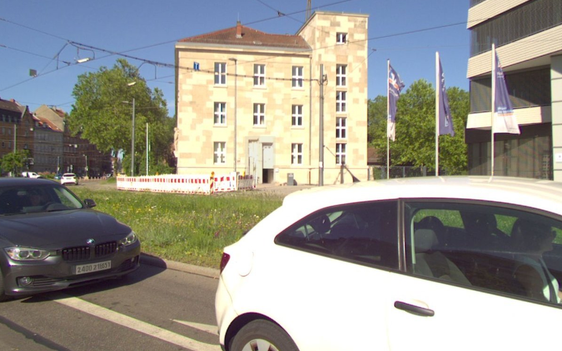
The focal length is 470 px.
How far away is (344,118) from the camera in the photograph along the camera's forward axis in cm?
4314

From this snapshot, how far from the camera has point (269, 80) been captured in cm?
4281

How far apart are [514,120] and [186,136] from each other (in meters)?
27.2

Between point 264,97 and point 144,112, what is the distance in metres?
33.3

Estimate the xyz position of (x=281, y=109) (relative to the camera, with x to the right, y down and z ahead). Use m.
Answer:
(-0.05, -5.96, 43.13)

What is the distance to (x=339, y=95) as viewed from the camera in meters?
43.1

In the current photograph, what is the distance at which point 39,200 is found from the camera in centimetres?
737

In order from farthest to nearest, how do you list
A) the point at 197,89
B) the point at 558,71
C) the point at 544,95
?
1. the point at 197,89
2. the point at 544,95
3. the point at 558,71

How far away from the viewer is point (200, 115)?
41.4 meters

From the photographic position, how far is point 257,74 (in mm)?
42761

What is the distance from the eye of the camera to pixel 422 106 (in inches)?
2669

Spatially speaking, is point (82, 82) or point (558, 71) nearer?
point (558, 71)

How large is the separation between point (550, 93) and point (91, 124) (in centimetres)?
5086

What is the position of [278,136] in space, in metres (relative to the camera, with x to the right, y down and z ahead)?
(-0.31, -3.46, 43.06)

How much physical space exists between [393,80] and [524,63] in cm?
1178

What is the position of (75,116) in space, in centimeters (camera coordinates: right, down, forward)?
(-2749, -766, 6093)

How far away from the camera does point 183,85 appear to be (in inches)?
1618

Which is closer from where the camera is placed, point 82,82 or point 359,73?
point 359,73

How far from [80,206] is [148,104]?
64.7 m

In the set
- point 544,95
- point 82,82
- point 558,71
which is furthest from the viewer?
point 82,82

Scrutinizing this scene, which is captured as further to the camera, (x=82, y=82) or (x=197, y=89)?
(x=82, y=82)

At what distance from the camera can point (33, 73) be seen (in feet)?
67.0

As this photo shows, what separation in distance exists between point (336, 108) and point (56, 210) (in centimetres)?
3805
